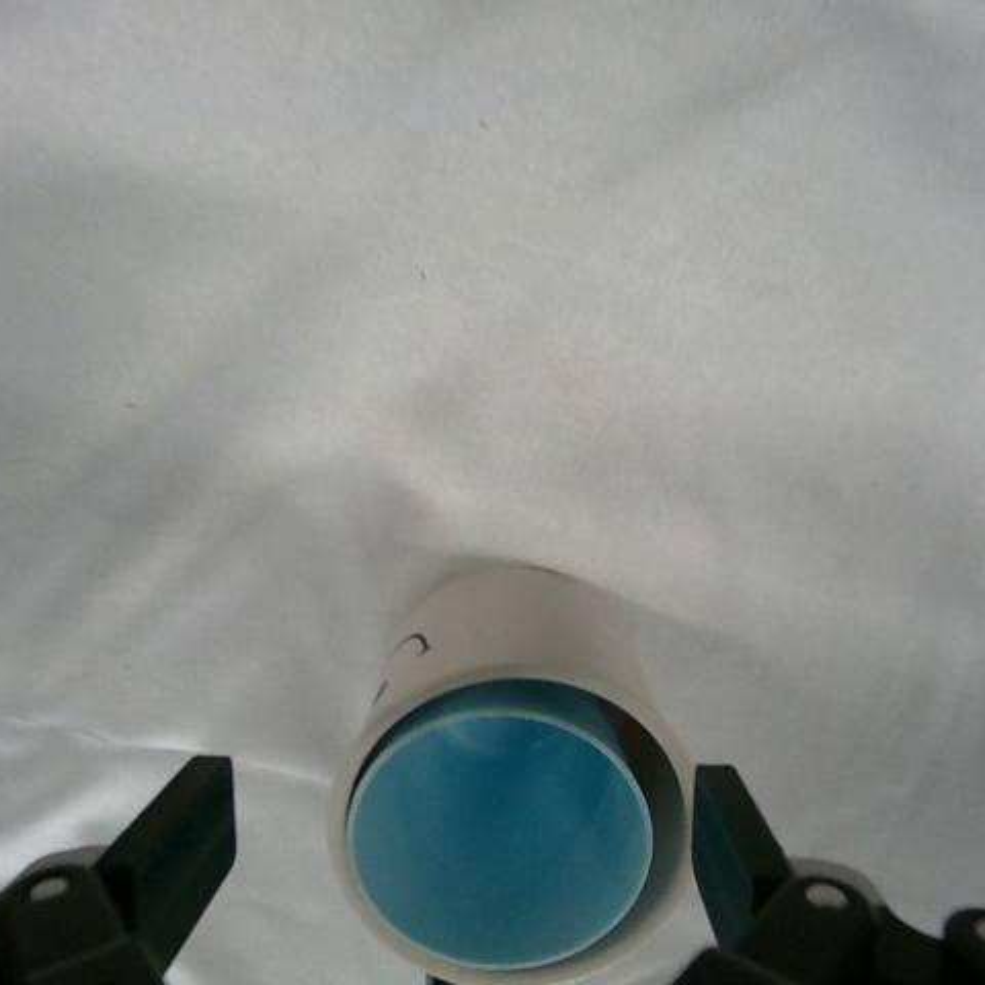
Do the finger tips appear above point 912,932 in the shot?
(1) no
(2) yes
2
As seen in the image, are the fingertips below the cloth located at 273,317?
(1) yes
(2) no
1
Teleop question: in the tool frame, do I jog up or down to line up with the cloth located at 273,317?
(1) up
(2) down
1
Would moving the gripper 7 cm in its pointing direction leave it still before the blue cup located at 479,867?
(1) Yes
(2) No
2
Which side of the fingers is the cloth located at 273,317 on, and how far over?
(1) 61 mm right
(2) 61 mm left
2
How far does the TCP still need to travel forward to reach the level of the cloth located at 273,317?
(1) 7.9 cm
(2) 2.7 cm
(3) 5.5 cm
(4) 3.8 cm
1
